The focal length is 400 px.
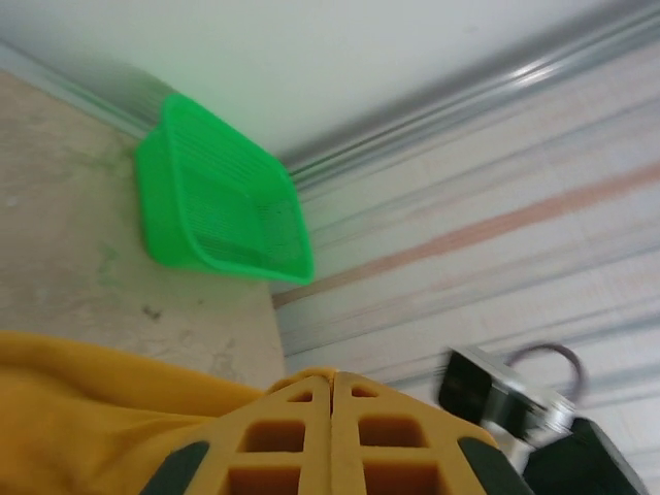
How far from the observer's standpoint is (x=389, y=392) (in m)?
0.080

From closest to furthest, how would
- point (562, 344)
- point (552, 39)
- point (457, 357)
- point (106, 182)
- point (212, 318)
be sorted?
point (457, 357)
point (106, 182)
point (212, 318)
point (562, 344)
point (552, 39)

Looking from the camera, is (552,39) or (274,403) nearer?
(274,403)

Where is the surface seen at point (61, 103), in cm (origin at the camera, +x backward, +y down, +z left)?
(-49.5, -17.6, 33.0)

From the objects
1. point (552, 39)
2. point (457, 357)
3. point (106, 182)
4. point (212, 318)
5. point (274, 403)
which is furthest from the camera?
point (552, 39)

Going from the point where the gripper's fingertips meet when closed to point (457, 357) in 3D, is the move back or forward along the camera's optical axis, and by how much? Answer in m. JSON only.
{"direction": "forward", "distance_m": 0.159}

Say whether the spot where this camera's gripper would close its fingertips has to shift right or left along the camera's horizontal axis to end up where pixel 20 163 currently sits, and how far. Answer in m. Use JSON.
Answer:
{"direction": "left", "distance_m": 0.323}

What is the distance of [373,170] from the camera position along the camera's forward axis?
852 millimetres

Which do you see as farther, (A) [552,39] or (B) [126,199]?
(A) [552,39]

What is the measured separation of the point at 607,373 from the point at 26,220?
82.8 cm

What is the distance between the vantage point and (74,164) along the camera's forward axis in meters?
0.482

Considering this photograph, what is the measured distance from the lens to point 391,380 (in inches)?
30.23

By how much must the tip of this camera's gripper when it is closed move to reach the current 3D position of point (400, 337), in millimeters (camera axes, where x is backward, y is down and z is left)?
(-681, 145, -143)

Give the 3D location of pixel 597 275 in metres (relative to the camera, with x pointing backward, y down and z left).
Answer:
(-0.669, 0.052, -0.457)

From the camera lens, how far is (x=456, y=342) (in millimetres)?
736

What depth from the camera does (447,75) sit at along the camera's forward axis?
80.8cm

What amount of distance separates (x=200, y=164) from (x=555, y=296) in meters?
0.657

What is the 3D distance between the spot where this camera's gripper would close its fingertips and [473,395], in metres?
0.182

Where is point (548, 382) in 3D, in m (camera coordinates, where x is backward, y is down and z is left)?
(-0.670, 0.231, -0.374)

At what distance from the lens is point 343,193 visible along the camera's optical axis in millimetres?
870

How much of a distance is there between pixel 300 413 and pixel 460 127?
32.13 inches

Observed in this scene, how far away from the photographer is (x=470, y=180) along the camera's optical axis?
2.538 feet

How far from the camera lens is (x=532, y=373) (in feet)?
2.237

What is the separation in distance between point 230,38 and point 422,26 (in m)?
0.316

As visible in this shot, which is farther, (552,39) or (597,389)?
(552,39)

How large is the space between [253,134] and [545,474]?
74.5 centimetres

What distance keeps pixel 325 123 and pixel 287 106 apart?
0.115 metres
